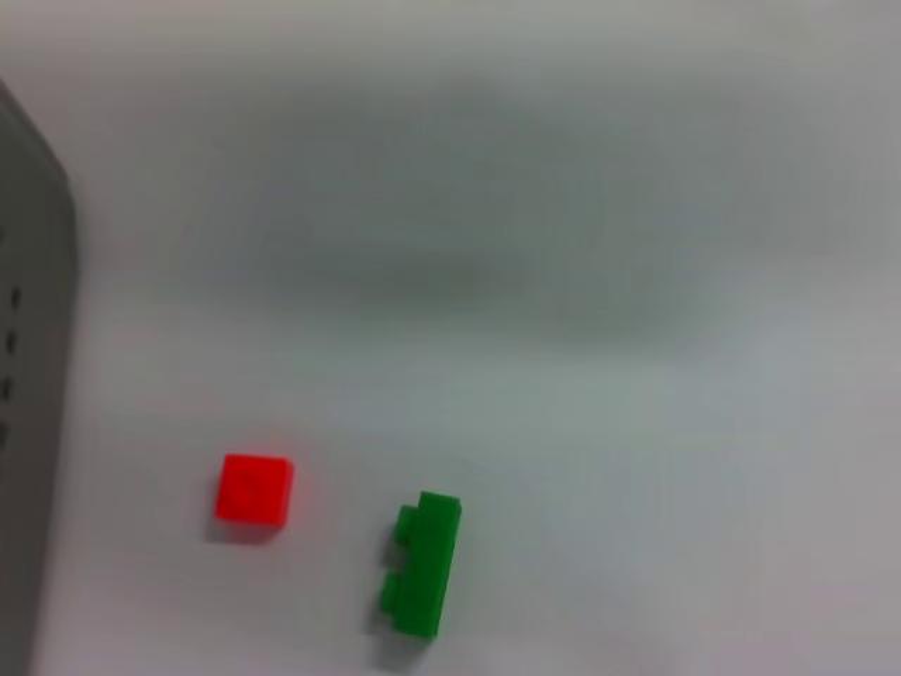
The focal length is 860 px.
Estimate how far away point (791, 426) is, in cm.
22.0
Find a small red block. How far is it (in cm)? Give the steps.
Location: (255, 485)
Opposite edges: (220, 484), (288, 494)
Size in pixels = sqrt((288 - 220)^2 + (494 - 484)^2) = 69 px
Real size ≈ 1.7 cm
Distance = focal length * real size / size in pixels = 860 * 1.7 / 69 = 21.2 cm
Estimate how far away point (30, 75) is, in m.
0.26
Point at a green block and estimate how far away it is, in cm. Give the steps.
Location: (414, 590)
Opposite edges: (405, 632), (433, 493)
Size in pixels = sqrt((433 - 405)^2 + (632 - 493)^2) = 142 px
Real size ≈ 3.2 cm
Distance = focal length * real size / size in pixels = 860 * 3.2 / 142 = 19.4 cm
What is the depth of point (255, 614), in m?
0.21
